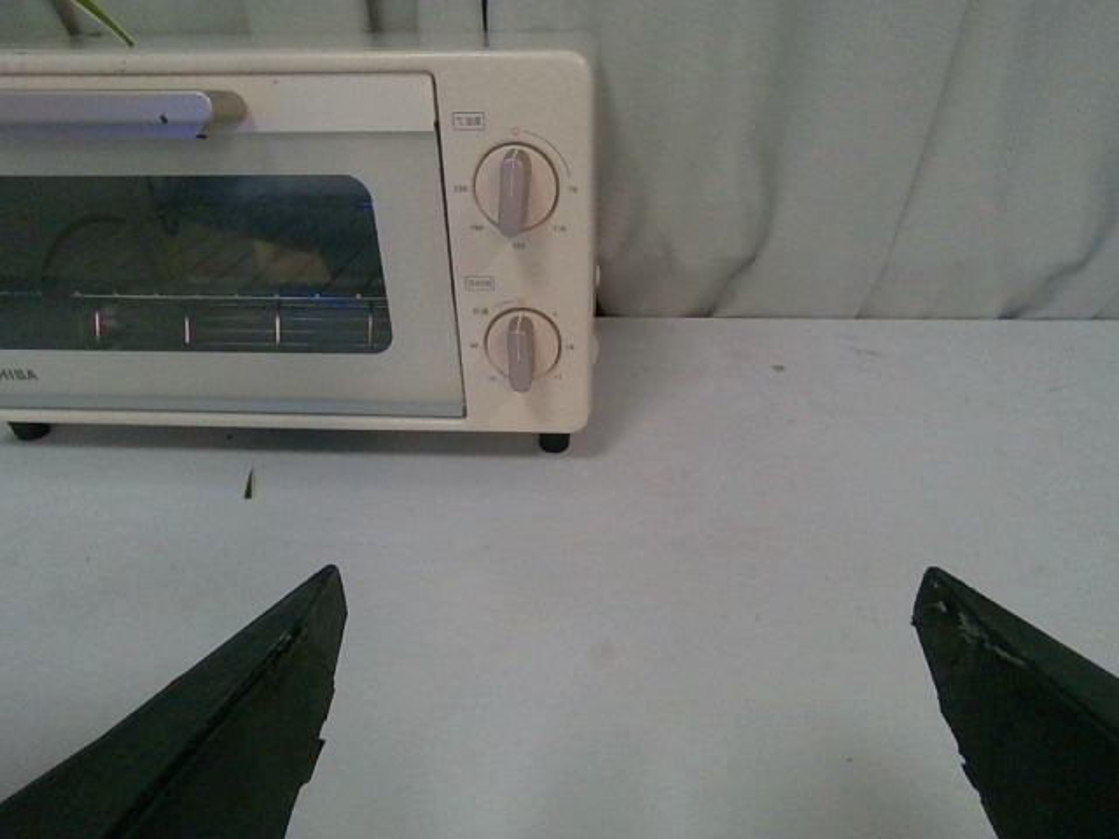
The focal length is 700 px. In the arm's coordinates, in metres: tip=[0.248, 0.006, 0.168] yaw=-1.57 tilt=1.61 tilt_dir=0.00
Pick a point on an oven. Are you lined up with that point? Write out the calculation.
Oven: at (420, 374)
Spot straight below the gripper: below the image
Gap right in the image ~ -0.079 m
Gap up in the image ~ 0.241 m
Image right, in the arm's axes = (cos(yaw), sin(yaw)) = (cos(-1.57), sin(-1.57)) = (0.001, -1.000)
Image up, in the arm's axes = (-sin(yaw), cos(yaw)) = (1.000, 0.001)
Move = gap right * image right + gap up * image up = -0.079 * (0.001, -1.000) + 0.241 * (1.000, 0.001) = (0.241, 0.079) m
Goal = tip + move = (0.248, 0.006) + (0.241, 0.079) = (0.489, 0.085) m
Length of the move = sqrt(0.241**2 + 0.079**2) = 0.254 m
Lined up (within 0.02 m)? 0.254 >= 0.02, so no
